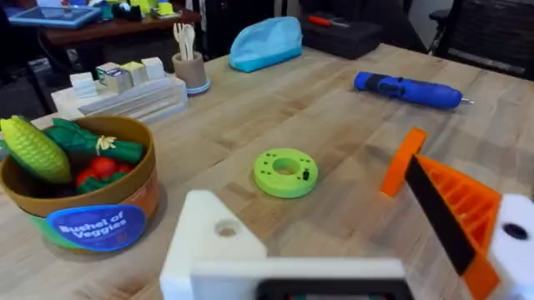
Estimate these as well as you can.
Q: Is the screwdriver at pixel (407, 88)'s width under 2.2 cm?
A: no
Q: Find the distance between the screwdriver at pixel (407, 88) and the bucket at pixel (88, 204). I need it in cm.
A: 58.1
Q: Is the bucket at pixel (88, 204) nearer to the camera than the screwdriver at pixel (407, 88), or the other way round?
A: bucket
